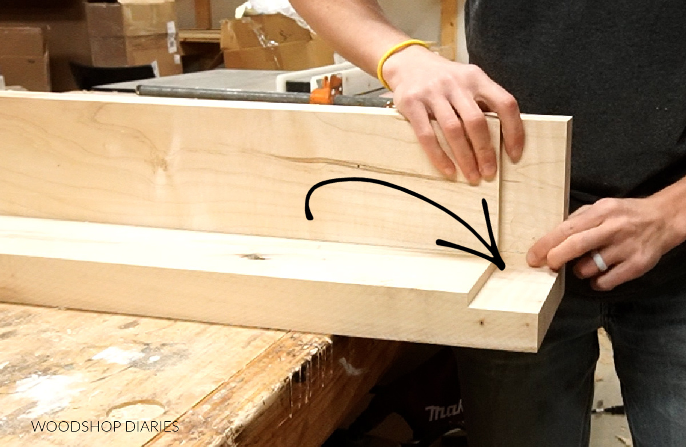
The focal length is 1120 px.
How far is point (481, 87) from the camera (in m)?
1.161
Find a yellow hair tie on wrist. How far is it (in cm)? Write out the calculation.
Position in the image: (394, 52)
Edges: (377, 75), (417, 39)
Apparent span = √((417 − 377)² + (75 − 39)²) = 54 px
Physical span ≈ 6.0 cm
Distance = focal length × physical span ÷ apparent span = 1120 × 6.0 ÷ 54 = 124.4 cm
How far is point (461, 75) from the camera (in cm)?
116.7
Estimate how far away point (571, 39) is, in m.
1.261
